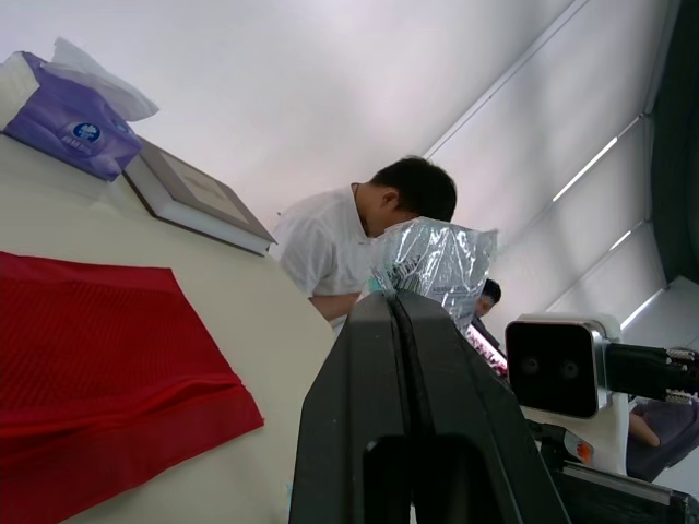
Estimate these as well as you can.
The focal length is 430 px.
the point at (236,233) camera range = 69 centimetres
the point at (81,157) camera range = 47 centimetres
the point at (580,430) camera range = 18 centimetres
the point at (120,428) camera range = 24 centimetres
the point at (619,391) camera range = 17 centimetres
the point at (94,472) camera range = 21 centimetres
